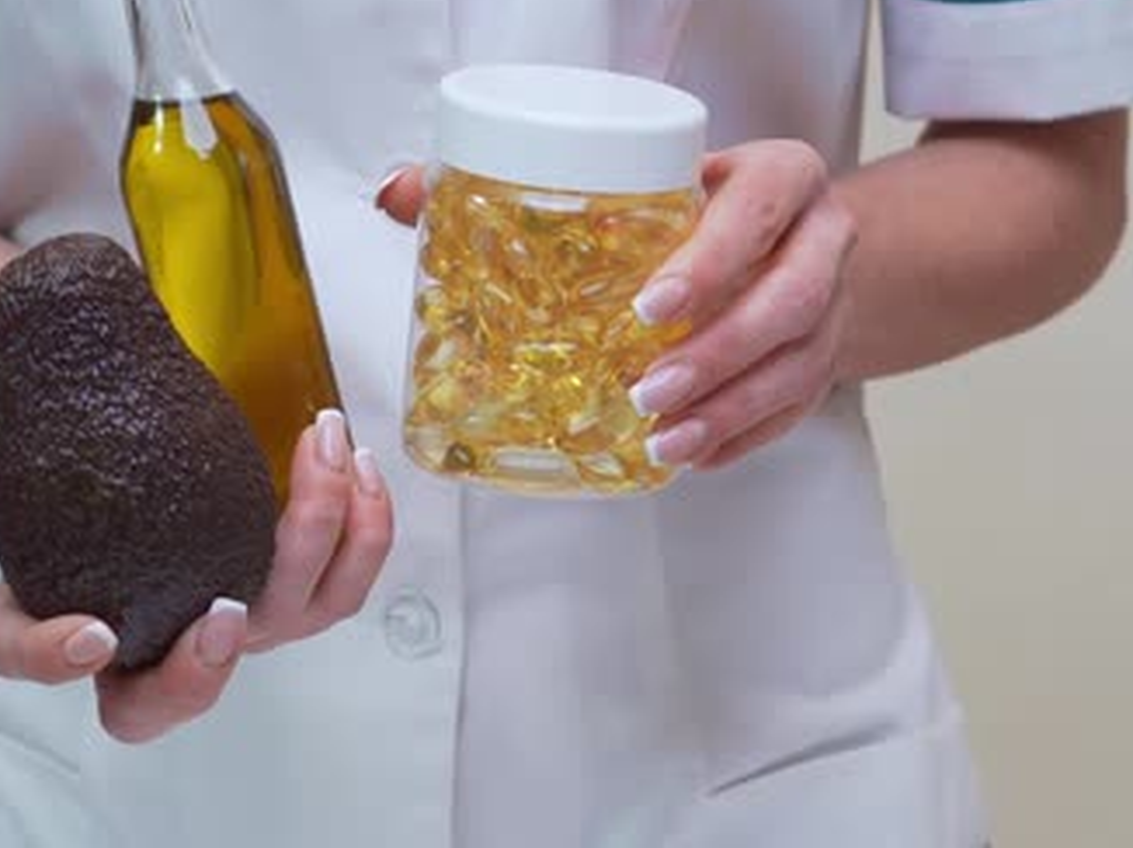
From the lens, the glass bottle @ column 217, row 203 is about 120 centimetres away.
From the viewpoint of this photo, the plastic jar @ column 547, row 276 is 117 centimetres away.
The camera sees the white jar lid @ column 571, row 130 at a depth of 115 centimetres.
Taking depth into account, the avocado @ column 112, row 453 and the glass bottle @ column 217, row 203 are 8 centimetres apart.
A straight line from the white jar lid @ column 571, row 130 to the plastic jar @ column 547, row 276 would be 4 centimetres long.
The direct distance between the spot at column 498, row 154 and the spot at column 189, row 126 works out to 9 centimetres.
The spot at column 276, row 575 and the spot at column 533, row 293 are 10 centimetres apart.
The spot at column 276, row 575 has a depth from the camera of 116 centimetres.
